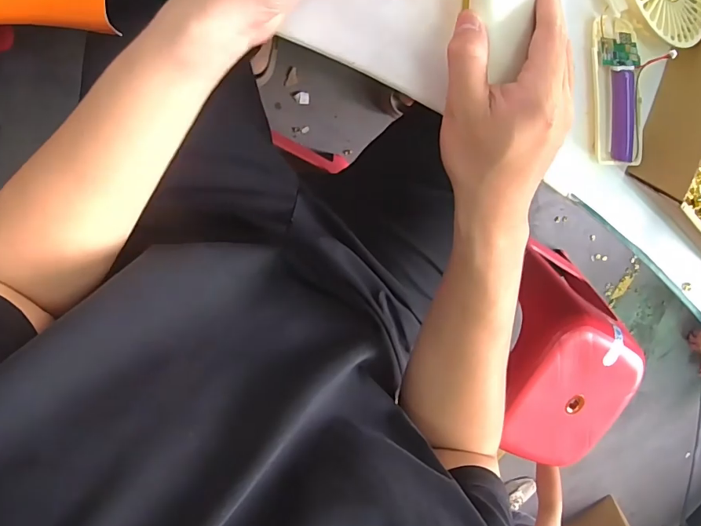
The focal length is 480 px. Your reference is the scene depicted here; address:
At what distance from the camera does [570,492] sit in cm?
157.1

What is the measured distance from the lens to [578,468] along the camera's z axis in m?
1.528

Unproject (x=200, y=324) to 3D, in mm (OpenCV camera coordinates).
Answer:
(-90, 37, 277)

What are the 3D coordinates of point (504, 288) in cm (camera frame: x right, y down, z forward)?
(10.9, 1.4, 32.6)

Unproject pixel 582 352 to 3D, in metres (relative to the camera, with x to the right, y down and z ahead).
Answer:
(0.412, 0.134, 0.757)

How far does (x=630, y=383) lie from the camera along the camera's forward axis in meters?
0.814

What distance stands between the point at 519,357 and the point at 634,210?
0.485 metres

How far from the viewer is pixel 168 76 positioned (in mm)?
213

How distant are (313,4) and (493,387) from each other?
0.309 m

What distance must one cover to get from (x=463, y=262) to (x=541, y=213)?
0.960m

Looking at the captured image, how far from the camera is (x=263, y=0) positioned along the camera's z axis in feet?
0.646

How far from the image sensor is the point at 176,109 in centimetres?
24.6

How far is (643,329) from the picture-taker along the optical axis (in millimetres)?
1313

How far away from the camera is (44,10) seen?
0.813ft

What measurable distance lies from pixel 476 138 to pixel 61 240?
249mm

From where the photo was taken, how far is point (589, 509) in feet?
5.240
